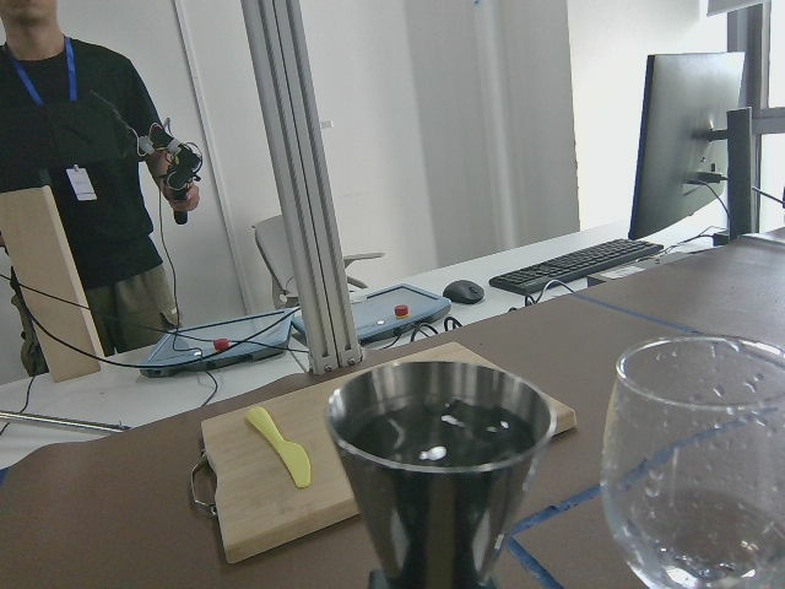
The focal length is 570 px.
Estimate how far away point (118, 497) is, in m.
0.550
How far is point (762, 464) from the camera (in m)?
0.186
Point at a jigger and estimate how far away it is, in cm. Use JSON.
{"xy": [439, 441], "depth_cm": 18.2}
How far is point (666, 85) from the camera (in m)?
0.979
